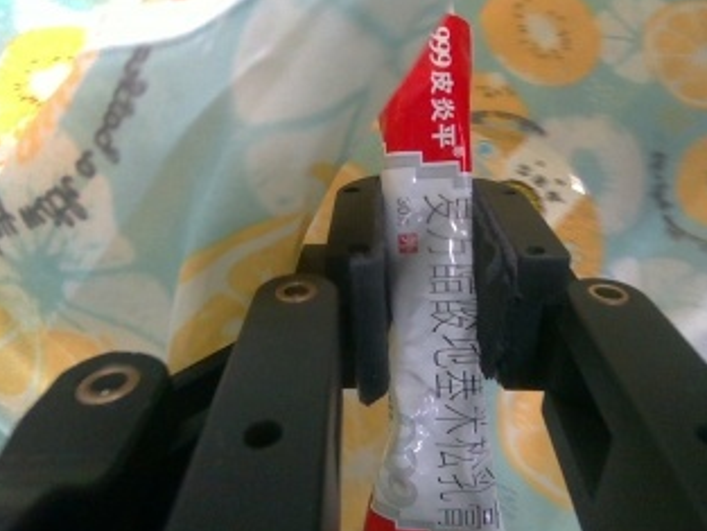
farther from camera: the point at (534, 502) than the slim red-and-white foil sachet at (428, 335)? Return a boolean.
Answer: true
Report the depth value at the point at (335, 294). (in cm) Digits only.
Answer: 8
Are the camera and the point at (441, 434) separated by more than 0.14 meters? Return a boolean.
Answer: false
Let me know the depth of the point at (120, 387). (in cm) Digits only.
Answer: 7
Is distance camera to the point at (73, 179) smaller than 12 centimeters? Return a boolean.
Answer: true
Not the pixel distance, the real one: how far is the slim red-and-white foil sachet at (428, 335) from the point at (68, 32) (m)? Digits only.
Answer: 0.17
